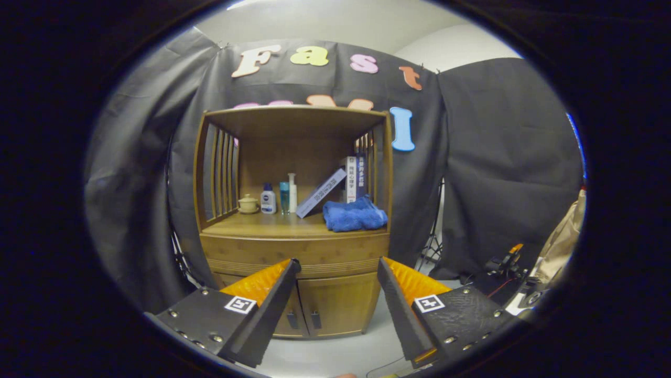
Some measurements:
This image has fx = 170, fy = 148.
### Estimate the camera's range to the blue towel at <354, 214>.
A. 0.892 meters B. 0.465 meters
B. 0.465 meters

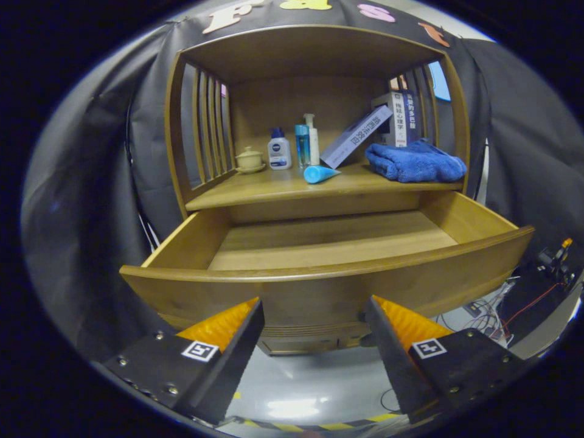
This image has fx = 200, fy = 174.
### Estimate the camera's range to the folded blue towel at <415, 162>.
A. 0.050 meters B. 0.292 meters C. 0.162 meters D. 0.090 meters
B. 0.292 meters

